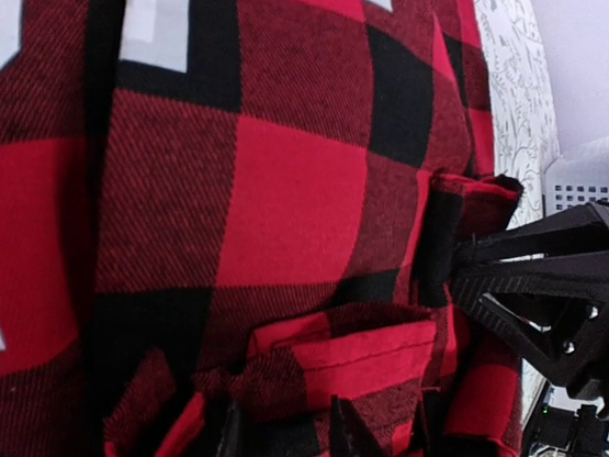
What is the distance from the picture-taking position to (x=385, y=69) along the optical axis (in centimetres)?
9.7

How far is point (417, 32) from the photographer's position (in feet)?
0.361

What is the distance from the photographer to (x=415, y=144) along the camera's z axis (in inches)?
4.42

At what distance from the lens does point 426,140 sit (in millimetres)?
117

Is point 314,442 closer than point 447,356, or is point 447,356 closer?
point 314,442

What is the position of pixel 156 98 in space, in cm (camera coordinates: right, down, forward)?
(-2.6, -2.3, 5.9)

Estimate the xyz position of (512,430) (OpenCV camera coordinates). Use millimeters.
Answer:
(90, 85, 127)

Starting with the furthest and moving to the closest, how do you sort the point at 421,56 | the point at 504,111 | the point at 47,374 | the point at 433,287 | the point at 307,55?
the point at 504,111
the point at 433,287
the point at 421,56
the point at 307,55
the point at 47,374

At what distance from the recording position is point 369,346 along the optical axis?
0.311 ft

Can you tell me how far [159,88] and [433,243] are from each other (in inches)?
4.31

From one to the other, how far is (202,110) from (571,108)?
65.0cm

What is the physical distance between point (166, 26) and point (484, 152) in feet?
0.630

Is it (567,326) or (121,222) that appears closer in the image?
(121,222)

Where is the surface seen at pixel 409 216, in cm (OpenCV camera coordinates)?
(3.5, -0.4, 12.1)

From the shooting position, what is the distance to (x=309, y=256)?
89 mm

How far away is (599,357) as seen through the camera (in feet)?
0.419

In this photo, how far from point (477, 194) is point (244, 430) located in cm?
13.0

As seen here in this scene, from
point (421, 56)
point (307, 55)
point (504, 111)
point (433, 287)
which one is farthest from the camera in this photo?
point (504, 111)

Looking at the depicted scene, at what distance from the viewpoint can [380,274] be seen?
11.5 centimetres

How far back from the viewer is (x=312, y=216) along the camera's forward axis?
86 millimetres

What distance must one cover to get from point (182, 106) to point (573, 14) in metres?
0.682

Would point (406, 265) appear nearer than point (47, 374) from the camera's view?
No
